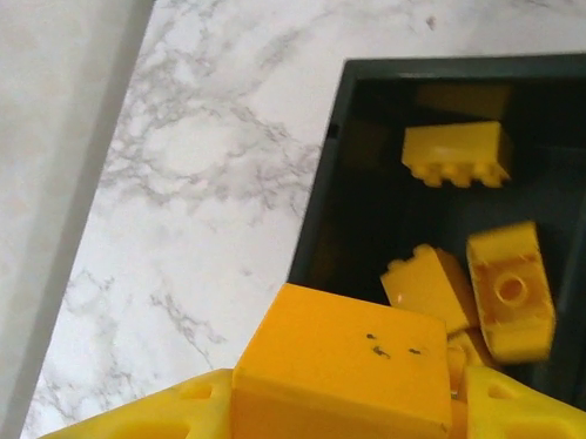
<question>In camera-relative terms, what left/right, up/down and forward/back movement carries the yellow brick near (428, 283) to the position of the yellow lego near (505, 265)? I need it in cm.</question>
<answer>Right by 3.4cm; up by 0.9cm; back by 0.6cm</answer>
<question>Is the yellow lego near (505, 265) over 5.3cm across? (Y/N)</question>
<answer>N</answer>
